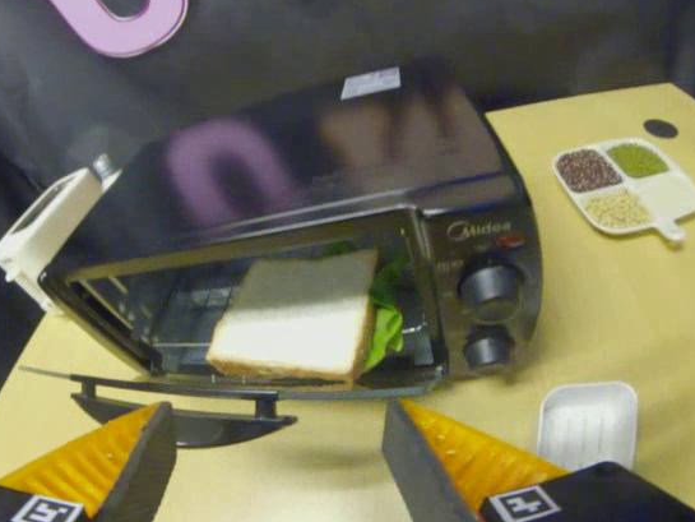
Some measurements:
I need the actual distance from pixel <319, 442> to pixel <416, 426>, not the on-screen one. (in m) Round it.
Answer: 0.22 metres
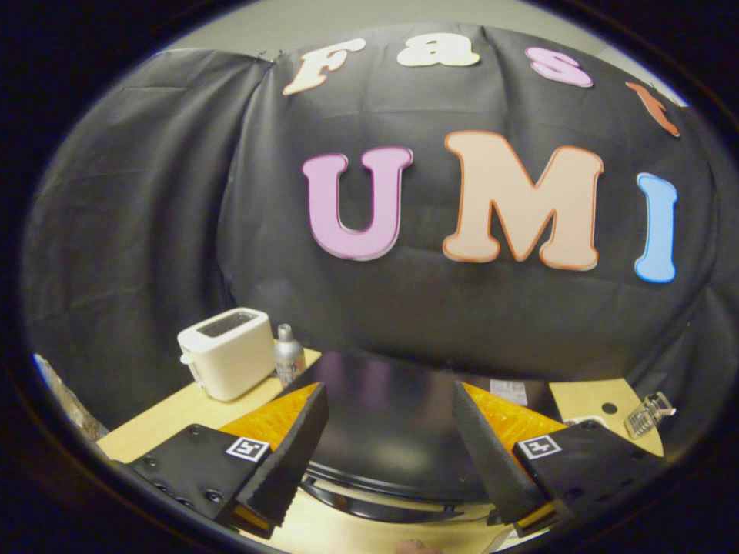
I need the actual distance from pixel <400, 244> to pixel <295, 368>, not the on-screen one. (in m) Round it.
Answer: 0.38 metres
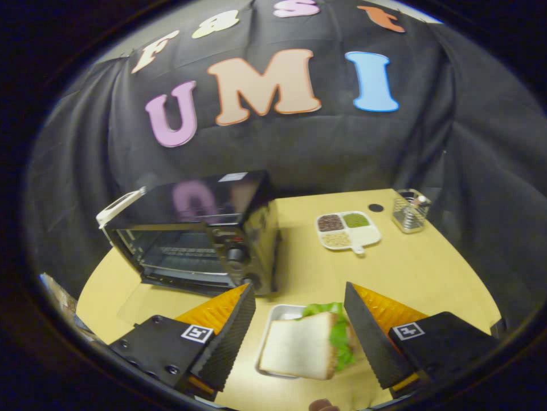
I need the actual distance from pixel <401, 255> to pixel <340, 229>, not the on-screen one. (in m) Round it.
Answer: 0.17 metres
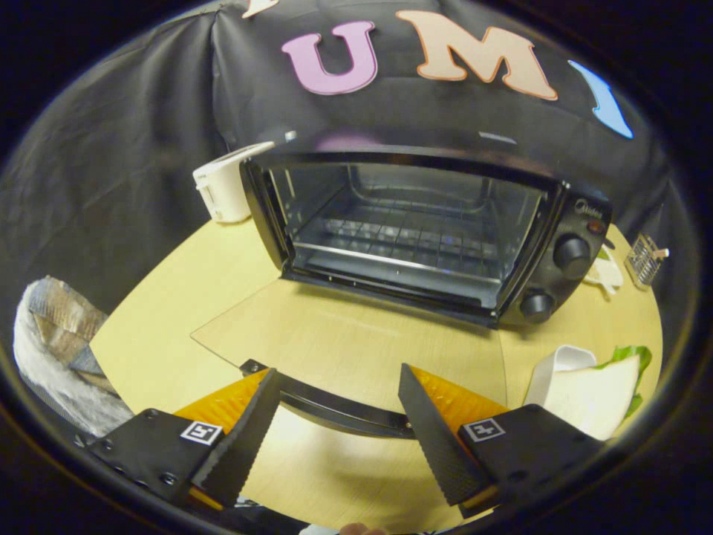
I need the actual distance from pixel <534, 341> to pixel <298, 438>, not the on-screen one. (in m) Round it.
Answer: 0.29 metres
